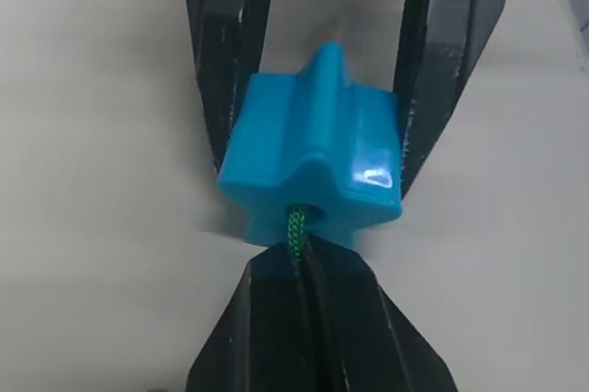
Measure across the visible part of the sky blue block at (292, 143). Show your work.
Actual size: about 3.2 cm
Endpoints: (229, 142), (401, 145)
Size in pixels = sqrt((401 - 229)^2 + (145 - 142)^2) = 172 px
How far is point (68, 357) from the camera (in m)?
0.093
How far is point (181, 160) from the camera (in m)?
0.117
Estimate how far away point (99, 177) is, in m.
0.114
